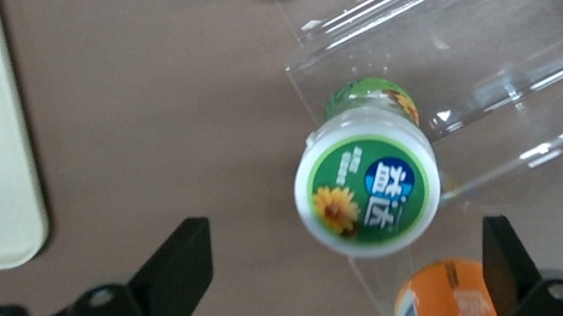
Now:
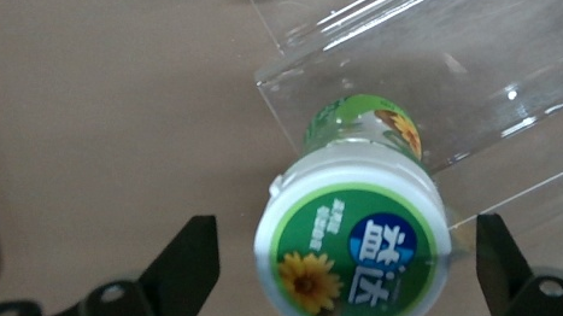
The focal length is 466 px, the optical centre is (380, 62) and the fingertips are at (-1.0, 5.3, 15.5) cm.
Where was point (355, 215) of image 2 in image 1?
[370, 158]
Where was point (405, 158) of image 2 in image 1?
[406, 120]
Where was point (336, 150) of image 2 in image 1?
[354, 114]
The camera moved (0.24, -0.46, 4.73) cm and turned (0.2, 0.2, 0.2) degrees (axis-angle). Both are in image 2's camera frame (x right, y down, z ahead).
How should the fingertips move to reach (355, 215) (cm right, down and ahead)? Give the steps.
Match in image 1: (370, 158)
Lens distortion: small
Without the rotation = (370, 158) rotated by (-0.2, -0.2, -0.2) degrees = (369, 160)
Parallax in y = 160 - 215 = -55 px
Pixels from centre = 160 - 62 = 98 px
Depth = (focal length * move down - pixels from centre * move ahead) / parallax = (466 * (-0.46) - 98 * 4.73) / (-55) = (-214.36 - 463.54) / (-55) = -677.9 / (-55) = 12.3 cm
Right of the camera = (x - centre x) * depth / focal length = (355 - 380) * 12.3 / 466 = -0.7 cm
Down from the camera = (y - centre y) * depth / focal length = (215 - 62) * 12.3 / 466 = 4.0 cm
Offset = (right, down, depth) - fingertips = (-0.7, 4.0, 12.3) - (-1.0, 5.3, 15.5) = (0.3, -1.3, -3.2) cm
Would the fingertips close on that exact spot? maybe
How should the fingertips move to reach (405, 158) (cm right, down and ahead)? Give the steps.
Match in image 1: (406, 120)
Lens distortion: small
Without the rotation = (406, 120) rotated by (-0.2, -0.2, -0.2) degrees = (405, 122)
Parallax in y = 122 - 158 = -36 px
Pixels from centre = 122 - 62 = 60 px
Depth = (focal length * move down - pixels from centre * move ahead) / parallax = (466 * (-0.46) - 60 * 4.73) / (-36) = (-214.36 - 283.8) / (-36) = -498.16 / (-36) = 13.8 cm
Right of the camera = (x - centre x) * depth / focal length = (405 - 380) * 13.8 / 466 = 0.7 cm
Down from the camera = (y - centre y) * depth / focal length = (158 - 62) * 13.8 / 466 = 2.8 cm
Offset = (right, down, depth) - fingertips = (0.7, 2.8, 13.8) - (-1.0, 5.3, 15.5) = (1.7, -2.5, -1.7) cm
Would the fingertips close on that exact spot? no
